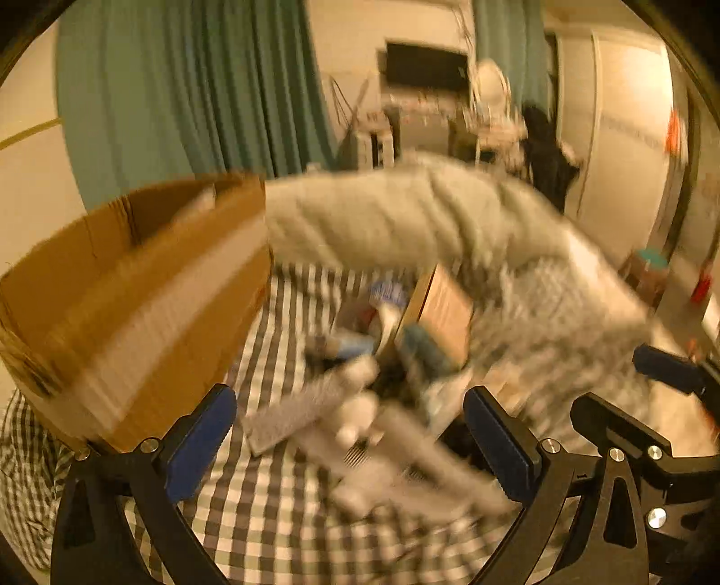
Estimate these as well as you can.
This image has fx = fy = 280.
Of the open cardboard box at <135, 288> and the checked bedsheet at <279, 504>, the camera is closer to the open cardboard box.
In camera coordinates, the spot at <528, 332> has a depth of 24 cm.
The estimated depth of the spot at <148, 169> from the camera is 102 cm.
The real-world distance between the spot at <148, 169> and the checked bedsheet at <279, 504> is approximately 156 cm.
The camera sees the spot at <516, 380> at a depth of 20 cm.
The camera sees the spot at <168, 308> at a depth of 14 cm.
